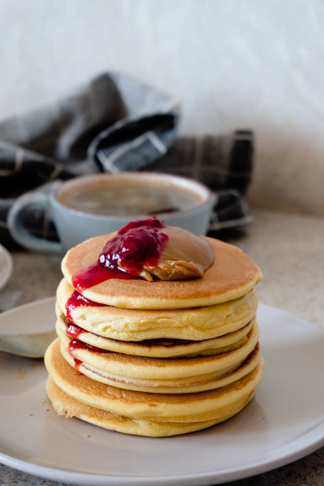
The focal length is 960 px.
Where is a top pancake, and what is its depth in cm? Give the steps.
Position in the image: (168, 293)
Edges: (65, 278), (260, 280)
Apparent span = sqrt((260 - 65)**2 + (280 - 278)**2) = 195 px
True span ~ 9.2 cm
Distance = focal length * true span / apparent span = 960 * 9.2 / 195 = 45.3 cm
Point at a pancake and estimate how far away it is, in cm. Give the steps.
Position in the image: (151, 402)
Edges: (54, 382), (243, 405)
Apparent span = sqrt((243 - 54)**2 + (405 - 382)**2) = 190 px
True span ~ 9.0 cm
Distance = focal length * true span / apparent span = 960 * 9.0 / 190 = 45.5 cm
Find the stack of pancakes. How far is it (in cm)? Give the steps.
Position in the image: (156, 347)
Edges: (47, 367), (257, 328)
Apparent span = sqrt((257 - 47)**2 + (367 - 328)**2) = 214 px
True span ~ 10.0 cm
Distance = focal length * true span / apparent span = 960 * 10.0 / 214 = 44.9 cm
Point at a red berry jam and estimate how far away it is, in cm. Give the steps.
Position in the image: (126, 253)
Edges: (75, 288), (165, 226)
Apparent span = sqrt((165 - 75)**2 + (288 - 226)**2) = 109 px
True span ~ 5.3 cm
Distance = focal length * true span / apparent span = 960 * 5.3 / 109 = 46.7 cm
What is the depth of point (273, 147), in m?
0.859
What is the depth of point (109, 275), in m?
0.464
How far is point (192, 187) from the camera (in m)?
0.699
